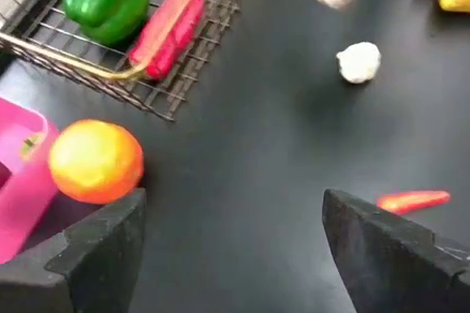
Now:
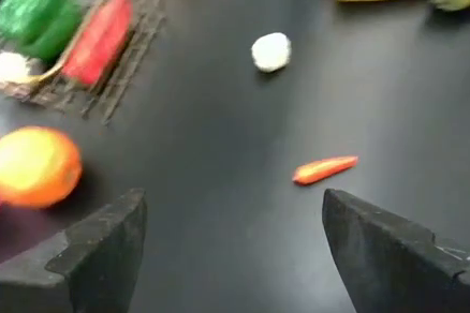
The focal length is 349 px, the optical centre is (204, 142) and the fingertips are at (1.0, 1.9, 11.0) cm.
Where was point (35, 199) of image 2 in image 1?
[97, 197]
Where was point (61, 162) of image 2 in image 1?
[126, 161]
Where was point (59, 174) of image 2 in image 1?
[121, 173]
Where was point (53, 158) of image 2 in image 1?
[118, 156]
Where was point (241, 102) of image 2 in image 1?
[320, 113]
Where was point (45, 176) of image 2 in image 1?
[109, 175]
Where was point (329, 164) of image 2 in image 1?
[418, 198]
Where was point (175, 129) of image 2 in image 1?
[245, 134]
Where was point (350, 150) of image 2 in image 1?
[439, 180]
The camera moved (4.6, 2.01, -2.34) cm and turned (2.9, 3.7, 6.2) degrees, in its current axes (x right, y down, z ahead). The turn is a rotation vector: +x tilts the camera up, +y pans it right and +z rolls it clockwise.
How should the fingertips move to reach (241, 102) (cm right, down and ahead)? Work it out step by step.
Same point in image 1: (320, 113)
Lens distortion: small
With the camera's turn undone = (320, 113) rotated by (-2.9, -3.7, -6.2) degrees = (292, 120)
Disparity in x = 292 - 241 = 51 px
Pixels from centre = 292 - 204 = 88 px
Depth = (focal length * move right - pixels from centre * move ahead) / disparity = (349 * 4.6 - 88 * (-2.34)) / 51 = (1605.4 - (-205.92)) / 51 = 1811.32 / 51 = 35.5 cm
Right of the camera = (x - centre x) * depth / focal length = (241 - 204) * 35.5 / 349 = 3.8 cm
Down from the camera = (y - centre y) * depth / focal length = (102 - 142) * 35.5 / 349 = -4.1 cm
Offset = (right, down, depth) - fingertips = (3.8, -4.1, 35.5) - (1.0, 1.9, 11.0) = (2.8, -6.0, 24.5) cm
Between the fingers? no
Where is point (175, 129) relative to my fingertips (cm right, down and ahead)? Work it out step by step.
Same point in image 1: (245, 134)
Lens distortion: small
With the camera's turn undone = (245, 134) rotated by (-2.9, -3.7, -6.2) degrees = (222, 148)
Disparity in x = 222 - 175 = 47 px
Pixels from centre = 222 - 204 = 18 px
Depth = (focal length * move right - pixels from centre * move ahead) / disparity = (349 * 4.6 - 18 * (-2.34)) / 47 = (1605.4 - (-42.12)) / 47 = 1647.52 / 47 = 35.1 cm
Right of the camera = (x - centre x) * depth / focal length = (175 - 204) * 35.1 / 349 = -2.9 cm
Down from the camera = (y - centre y) * depth / focal length = (129 - 142) * 35.1 / 349 = -1.3 cm
Offset = (right, down, depth) - fingertips = (-2.9, -1.3, 35.1) - (1.0, 1.9, 11.0) = (-3.9, -3.2, 24.1) cm
Between the fingers? no
